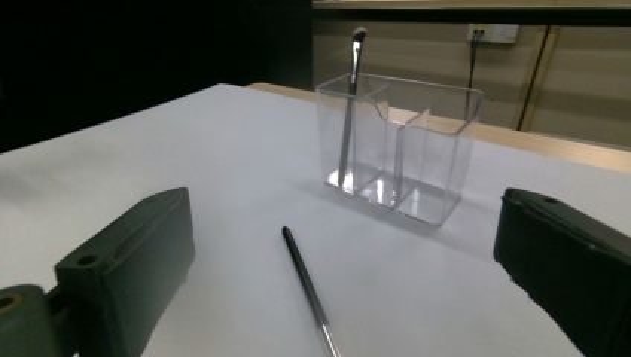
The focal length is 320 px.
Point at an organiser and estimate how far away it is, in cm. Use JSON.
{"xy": [398, 128], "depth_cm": 24.9}
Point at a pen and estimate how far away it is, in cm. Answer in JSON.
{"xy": [301, 269], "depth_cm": 23.4}
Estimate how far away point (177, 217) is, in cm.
8.3
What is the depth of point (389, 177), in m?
0.276
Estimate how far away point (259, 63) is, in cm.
117.4
